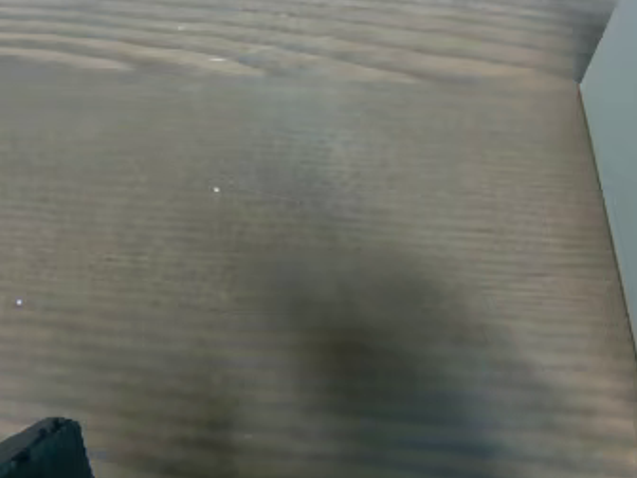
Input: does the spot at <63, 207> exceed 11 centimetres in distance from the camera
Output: yes
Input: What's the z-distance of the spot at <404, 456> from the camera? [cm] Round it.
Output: around 19 centimetres
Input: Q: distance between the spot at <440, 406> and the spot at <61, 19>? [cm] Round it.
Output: around 25 centimetres
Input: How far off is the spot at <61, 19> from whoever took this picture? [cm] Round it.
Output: around 31 centimetres
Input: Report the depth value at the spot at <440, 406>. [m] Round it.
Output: around 0.20 metres
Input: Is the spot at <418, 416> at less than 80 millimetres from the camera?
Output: no
